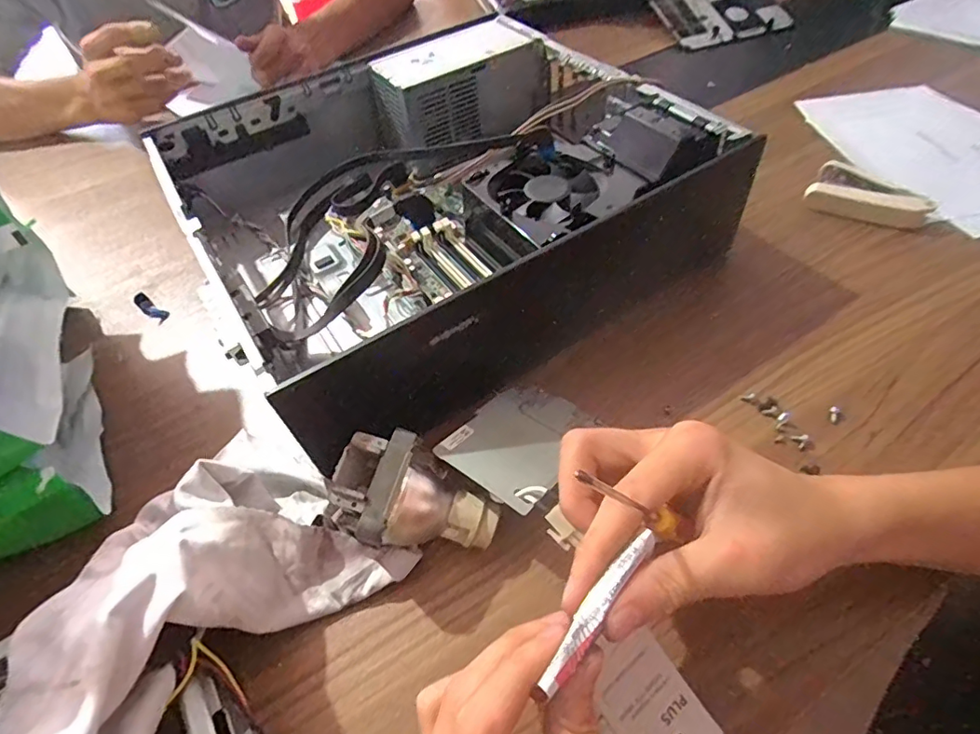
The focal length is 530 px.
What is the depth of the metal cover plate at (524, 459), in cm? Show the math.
Edges: (565, 399), (491, 497)
Actual size: about 7.3 cm
Apparent size = sqrt((565 - 491)^2 + (497 - 399)^2) = 123 px
Depth = focal length * actual size / apparent size = 530 * 7.3 / 123 = 31.5 cm
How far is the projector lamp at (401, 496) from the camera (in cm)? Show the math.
Edges: (324, 513), (500, 513)
Actual size: about 9.5 cm
Apparent size = 500 - 324 = 176 px
Depth = focal length * actual size / apparent size = 530 * 9.5 / 176 = 28.6 cm
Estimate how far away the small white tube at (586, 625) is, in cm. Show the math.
Edges: (649, 528), (536, 700)
Actual size: about 7.5 cm
Apparent size = sqrt((649 - 536)^2 + (700 - 528)^2) = 206 px
Depth = focal length * actual size / apparent size = 530 * 7.5 / 206 = 19.3 cm
